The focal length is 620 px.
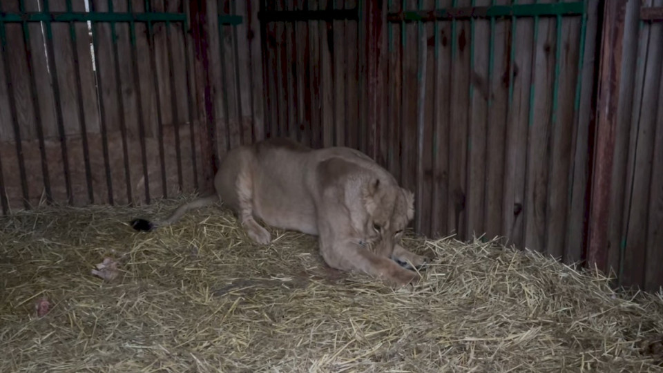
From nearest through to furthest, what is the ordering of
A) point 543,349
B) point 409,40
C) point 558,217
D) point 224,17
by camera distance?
point 543,349 < point 558,217 < point 409,40 < point 224,17

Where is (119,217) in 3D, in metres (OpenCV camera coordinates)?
(-1.88, 0.28, 5.51)

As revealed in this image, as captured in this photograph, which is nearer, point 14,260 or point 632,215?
point 632,215

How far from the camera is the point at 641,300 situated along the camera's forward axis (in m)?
3.72

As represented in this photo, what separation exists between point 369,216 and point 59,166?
3037mm

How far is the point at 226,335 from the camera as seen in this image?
3465mm

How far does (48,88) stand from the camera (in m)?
5.41

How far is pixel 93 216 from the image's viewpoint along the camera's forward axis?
544cm

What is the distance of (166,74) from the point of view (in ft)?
19.4

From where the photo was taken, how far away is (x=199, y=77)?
605 centimetres

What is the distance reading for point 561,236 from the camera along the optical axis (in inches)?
161

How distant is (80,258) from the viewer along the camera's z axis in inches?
179

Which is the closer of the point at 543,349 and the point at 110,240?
the point at 543,349

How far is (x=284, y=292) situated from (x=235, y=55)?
313 centimetres

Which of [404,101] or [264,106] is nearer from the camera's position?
[404,101]

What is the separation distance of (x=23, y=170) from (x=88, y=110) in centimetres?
76

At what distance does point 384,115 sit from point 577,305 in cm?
226

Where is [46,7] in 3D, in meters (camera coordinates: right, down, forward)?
(-2.40, -1.51, 5.23)

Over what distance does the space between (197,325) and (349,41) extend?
2.93 metres

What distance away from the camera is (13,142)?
5355 millimetres

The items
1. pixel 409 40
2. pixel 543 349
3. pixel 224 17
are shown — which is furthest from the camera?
pixel 224 17

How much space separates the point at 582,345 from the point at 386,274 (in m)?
1.30

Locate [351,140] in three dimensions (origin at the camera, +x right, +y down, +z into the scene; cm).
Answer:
(18, -42, 566)
